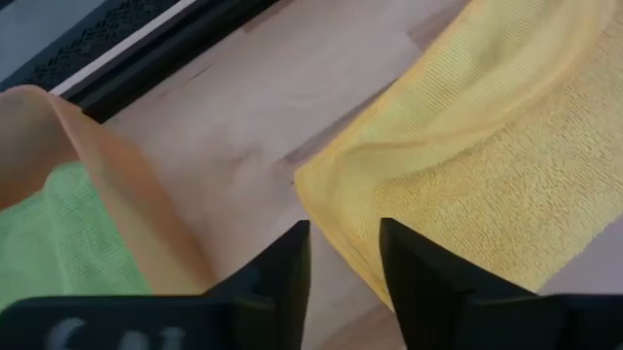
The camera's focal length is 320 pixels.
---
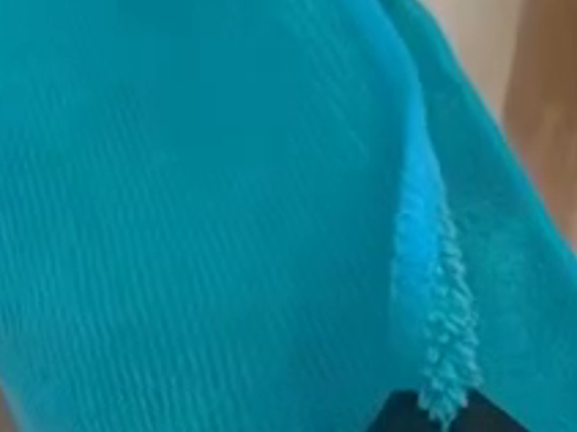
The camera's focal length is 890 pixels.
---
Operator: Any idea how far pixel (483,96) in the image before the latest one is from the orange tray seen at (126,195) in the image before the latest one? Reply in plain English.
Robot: They're about 20.8 centimetres apart.
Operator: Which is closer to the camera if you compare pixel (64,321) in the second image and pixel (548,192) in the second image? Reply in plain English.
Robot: Pixel (64,321) in the second image is closer.
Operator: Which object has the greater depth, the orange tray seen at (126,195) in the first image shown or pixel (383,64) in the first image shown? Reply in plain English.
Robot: I'd go with pixel (383,64) in the first image shown.
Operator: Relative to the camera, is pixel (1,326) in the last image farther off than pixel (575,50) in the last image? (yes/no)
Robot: No.
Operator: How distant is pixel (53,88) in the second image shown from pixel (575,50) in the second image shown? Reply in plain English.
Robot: About 16.6 centimetres, straight-line.
